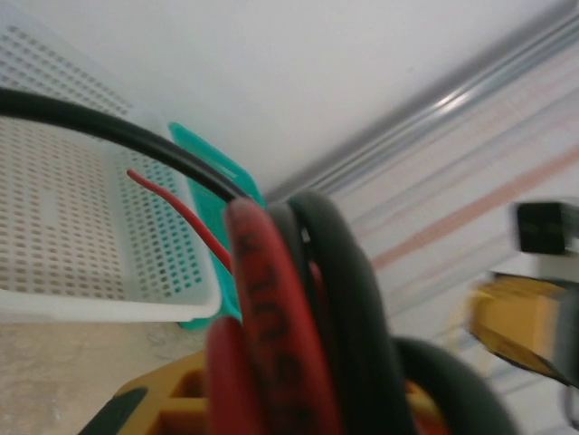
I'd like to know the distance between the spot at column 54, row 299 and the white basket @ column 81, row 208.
0.233 m

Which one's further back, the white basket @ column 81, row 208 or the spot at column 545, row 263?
the white basket @ column 81, row 208

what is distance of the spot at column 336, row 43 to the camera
0.660 m

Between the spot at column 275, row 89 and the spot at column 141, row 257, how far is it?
0.418 m

